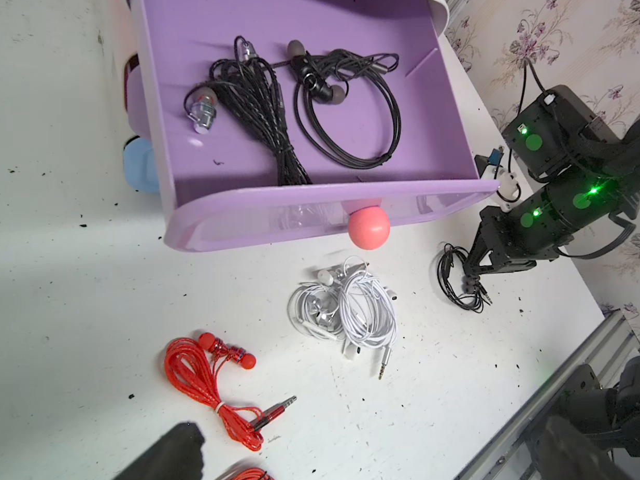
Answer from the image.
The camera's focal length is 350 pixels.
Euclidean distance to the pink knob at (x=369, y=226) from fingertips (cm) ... 10.9
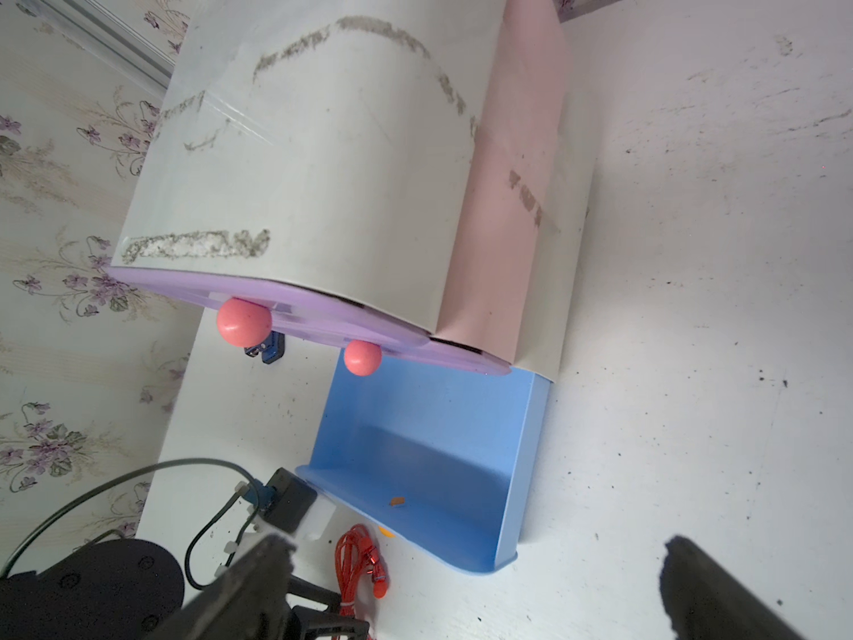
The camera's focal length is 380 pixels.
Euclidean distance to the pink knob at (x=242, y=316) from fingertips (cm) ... 14.6
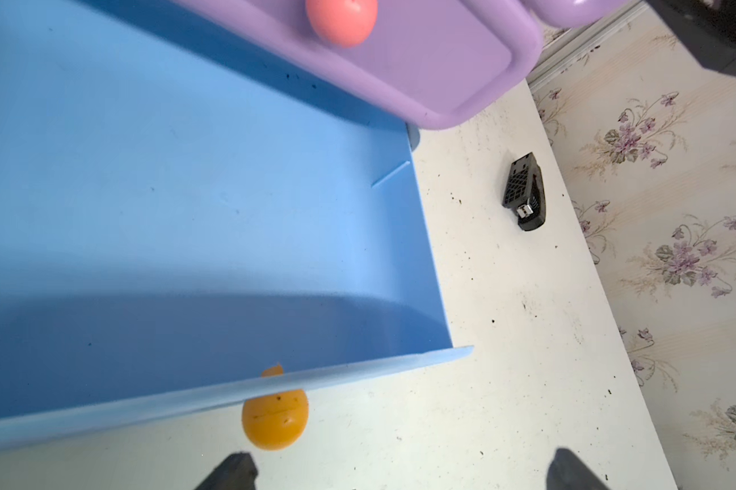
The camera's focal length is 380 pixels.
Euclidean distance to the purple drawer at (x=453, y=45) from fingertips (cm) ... 15.1
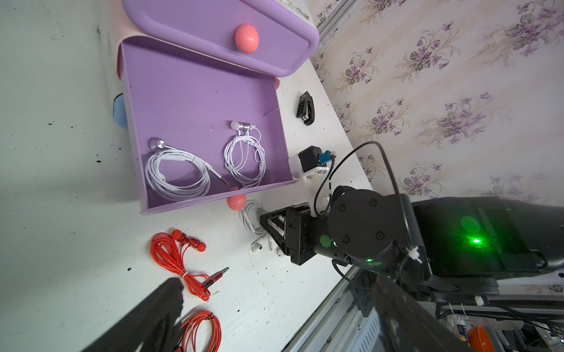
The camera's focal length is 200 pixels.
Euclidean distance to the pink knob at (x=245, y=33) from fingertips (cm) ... 20.2
